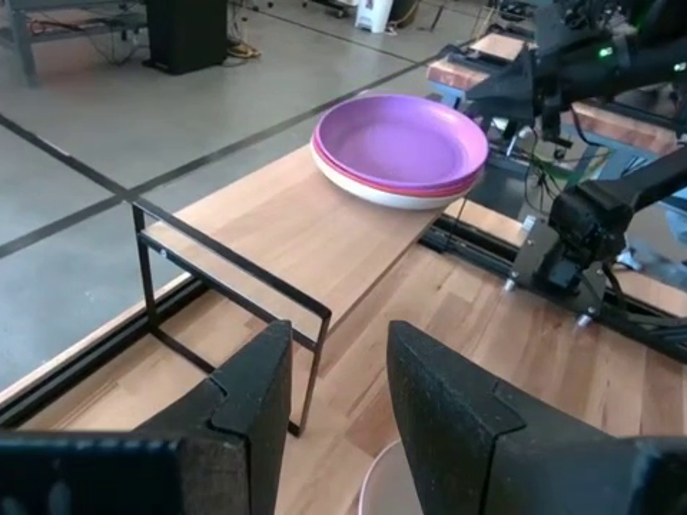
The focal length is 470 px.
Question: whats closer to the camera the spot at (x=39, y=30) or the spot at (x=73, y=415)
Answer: spot at (x=73, y=415)

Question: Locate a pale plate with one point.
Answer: (x=384, y=199)

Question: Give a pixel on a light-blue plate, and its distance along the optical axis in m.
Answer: no light-blue plate in this image

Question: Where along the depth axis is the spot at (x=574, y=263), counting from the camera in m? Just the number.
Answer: 0.657

